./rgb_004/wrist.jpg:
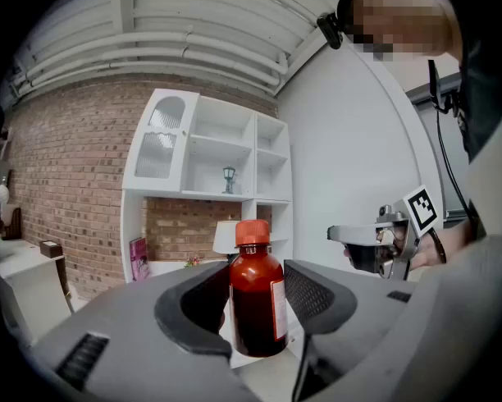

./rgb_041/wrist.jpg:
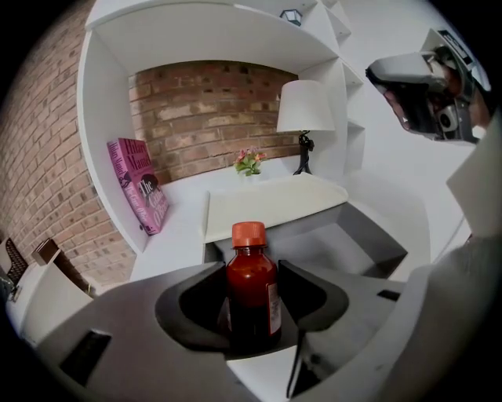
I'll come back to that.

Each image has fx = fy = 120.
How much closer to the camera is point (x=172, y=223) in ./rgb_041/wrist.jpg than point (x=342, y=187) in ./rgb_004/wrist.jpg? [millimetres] 388 mm.
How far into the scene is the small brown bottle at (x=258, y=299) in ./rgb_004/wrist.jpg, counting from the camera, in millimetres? About 90 mm.
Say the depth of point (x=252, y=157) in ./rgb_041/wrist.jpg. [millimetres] About 350 mm.
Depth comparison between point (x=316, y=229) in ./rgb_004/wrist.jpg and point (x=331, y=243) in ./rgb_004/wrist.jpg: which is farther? Point (x=316, y=229) in ./rgb_004/wrist.jpg.
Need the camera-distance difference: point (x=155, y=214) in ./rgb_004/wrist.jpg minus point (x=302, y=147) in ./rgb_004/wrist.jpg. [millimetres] About -241 mm.
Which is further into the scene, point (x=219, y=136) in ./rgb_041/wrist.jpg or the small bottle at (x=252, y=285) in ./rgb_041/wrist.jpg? Point (x=219, y=136) in ./rgb_041/wrist.jpg.
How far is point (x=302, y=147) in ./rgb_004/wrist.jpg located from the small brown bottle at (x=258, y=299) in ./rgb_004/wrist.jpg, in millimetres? About 1158 mm.
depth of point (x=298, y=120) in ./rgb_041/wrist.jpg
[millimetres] About 307 mm.
